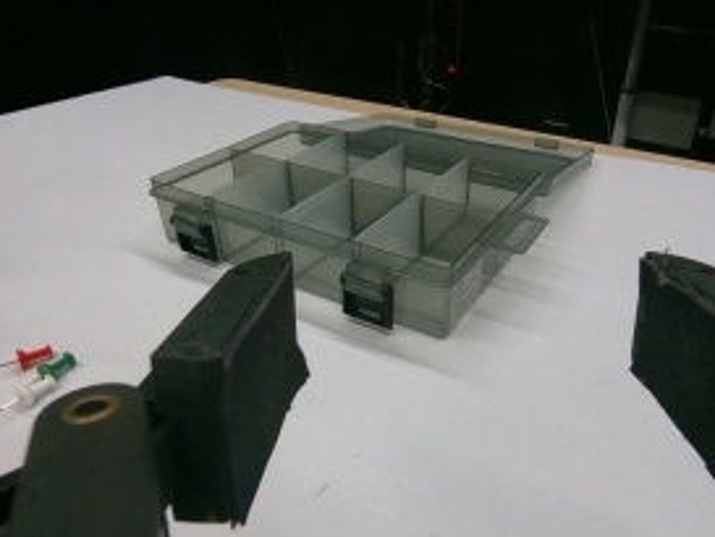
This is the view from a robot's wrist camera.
Comparing how far the pins located at x=35, y=375 and pixel x=457, y=1 are from the camera, the farther is pixel x=457, y=1.
The camera is separated from pixel x=137, y=95 by 64.0 centimetres.
The depth at pixel x=108, y=315 is 29.8 centimetres.
The distance between the lens and pixel x=601, y=357 is 25.4 centimetres.
The camera is separated from pixel x=239, y=339 by 7.4 centimetres.
The camera is separated from pixel x=6, y=339 by 28.5 centimetres.
From the lens, pixel x=386, y=305 is about 26.5 centimetres away.
